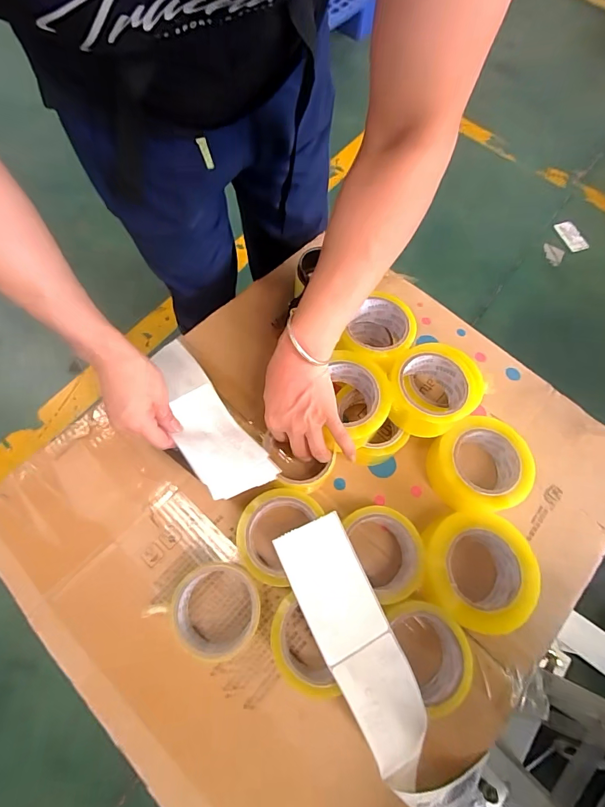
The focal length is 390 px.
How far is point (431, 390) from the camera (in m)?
0.466
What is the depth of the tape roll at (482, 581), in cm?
45.3
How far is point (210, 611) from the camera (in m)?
0.404
